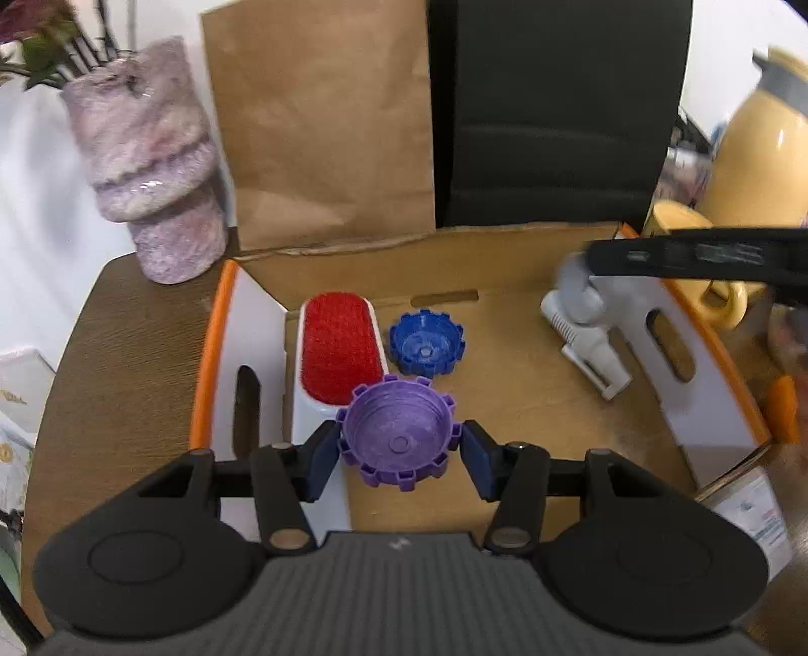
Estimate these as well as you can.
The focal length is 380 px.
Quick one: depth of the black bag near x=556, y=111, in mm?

~278 millimeters

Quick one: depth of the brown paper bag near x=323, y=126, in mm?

~299 millimeters

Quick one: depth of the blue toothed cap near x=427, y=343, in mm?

~268 millimeters

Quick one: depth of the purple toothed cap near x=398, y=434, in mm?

~150 millimeters

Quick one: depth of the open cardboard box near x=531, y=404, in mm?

~257 millimeters

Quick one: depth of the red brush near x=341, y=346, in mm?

~231 millimeters

